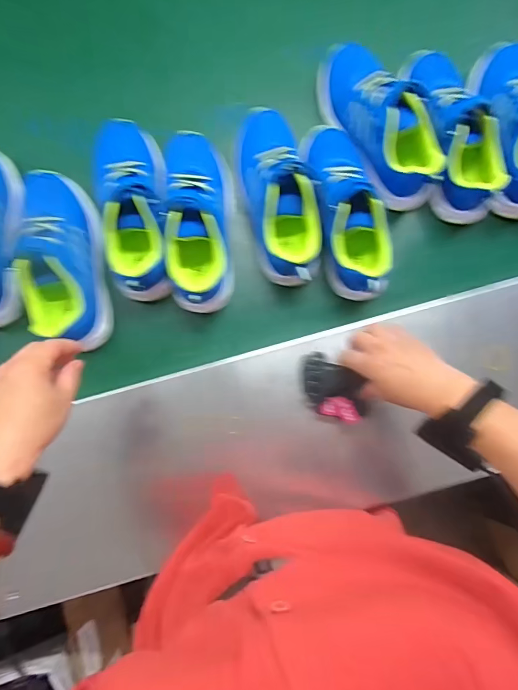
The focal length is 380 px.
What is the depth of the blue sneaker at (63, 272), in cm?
49.3
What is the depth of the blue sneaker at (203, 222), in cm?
50.9
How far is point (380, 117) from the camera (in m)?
0.487
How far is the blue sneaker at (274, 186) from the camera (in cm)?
50.6
